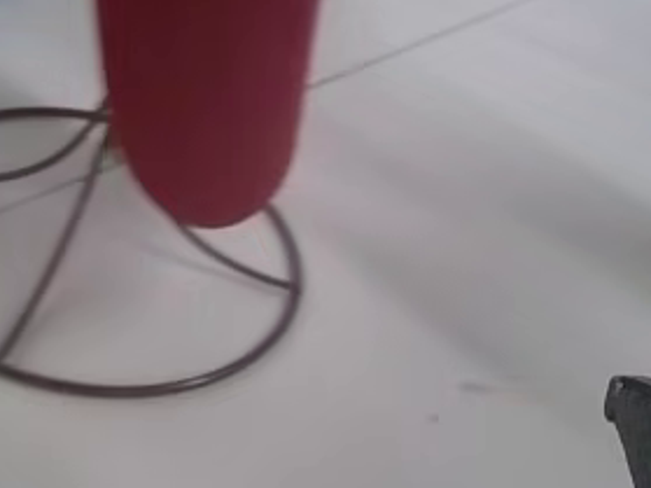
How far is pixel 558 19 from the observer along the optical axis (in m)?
0.652

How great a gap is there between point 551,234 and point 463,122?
8.8 centimetres

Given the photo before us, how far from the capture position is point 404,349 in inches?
13.11

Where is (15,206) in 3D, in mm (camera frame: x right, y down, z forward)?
(-112, -14, 326)

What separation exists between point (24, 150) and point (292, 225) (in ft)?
0.358

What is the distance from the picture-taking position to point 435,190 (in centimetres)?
42.6

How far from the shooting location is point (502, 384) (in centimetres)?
33.5

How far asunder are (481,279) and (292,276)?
3.31 inches

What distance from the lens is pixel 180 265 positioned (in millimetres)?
329

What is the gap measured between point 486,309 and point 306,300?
0.076 metres

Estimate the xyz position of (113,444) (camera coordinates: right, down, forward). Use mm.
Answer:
(-61, 58, 257)

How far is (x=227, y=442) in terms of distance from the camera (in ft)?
0.892

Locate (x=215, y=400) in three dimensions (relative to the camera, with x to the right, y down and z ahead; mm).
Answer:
(-34, 49, 284)

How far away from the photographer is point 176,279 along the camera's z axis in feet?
1.059

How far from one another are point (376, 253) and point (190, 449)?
5.32 inches

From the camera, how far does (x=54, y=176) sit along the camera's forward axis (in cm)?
34.6

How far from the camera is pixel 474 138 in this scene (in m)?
0.476
